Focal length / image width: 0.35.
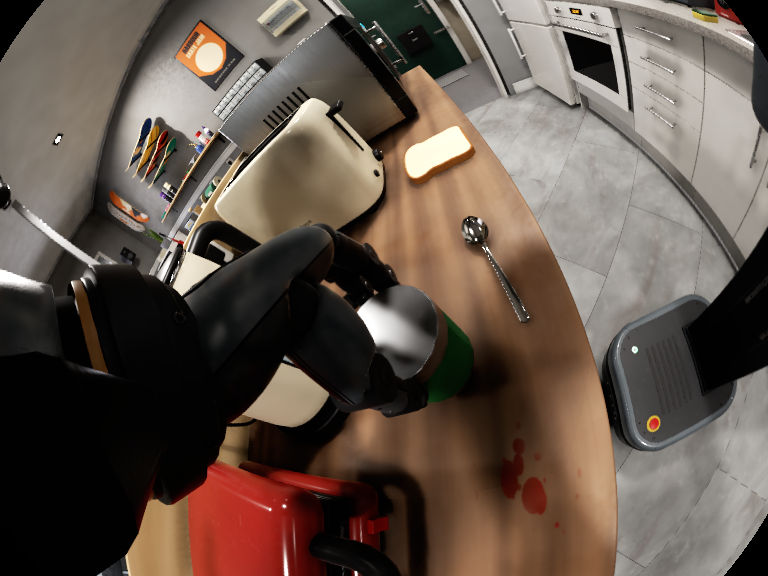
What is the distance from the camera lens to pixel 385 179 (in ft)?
1.418

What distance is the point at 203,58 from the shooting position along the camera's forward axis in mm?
1305

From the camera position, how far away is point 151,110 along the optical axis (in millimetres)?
1537

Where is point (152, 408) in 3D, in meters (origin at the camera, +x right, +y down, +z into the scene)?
(-0.035, 0.018, 0.027)

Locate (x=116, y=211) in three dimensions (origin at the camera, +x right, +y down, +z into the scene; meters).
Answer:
(-3.838, -1.098, 2.366)

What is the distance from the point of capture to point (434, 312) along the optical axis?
0.159 metres

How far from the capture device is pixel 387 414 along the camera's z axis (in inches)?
5.17

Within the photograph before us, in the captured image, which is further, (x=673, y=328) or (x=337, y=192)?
(x=673, y=328)

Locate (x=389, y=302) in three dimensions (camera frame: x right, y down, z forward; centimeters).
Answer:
(0.4, 1.0, 18.5)

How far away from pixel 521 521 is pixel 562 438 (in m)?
0.073

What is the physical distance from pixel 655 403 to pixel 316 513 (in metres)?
0.884

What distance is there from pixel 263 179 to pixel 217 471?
37.0cm

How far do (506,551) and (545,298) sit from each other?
0.219 m

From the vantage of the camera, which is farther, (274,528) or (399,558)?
(399,558)

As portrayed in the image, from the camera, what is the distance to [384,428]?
9.45 inches

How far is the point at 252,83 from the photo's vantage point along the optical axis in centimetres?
152.5

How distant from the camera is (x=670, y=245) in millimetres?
698

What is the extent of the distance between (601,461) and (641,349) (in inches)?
28.84

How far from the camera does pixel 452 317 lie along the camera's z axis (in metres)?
0.256

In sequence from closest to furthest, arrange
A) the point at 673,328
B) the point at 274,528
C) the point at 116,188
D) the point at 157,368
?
the point at 157,368 < the point at 274,528 < the point at 673,328 < the point at 116,188

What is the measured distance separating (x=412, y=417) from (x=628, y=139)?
6.436 ft

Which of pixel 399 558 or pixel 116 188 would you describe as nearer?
pixel 399 558

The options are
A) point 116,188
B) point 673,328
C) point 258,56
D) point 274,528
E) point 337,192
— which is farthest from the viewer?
point 116,188
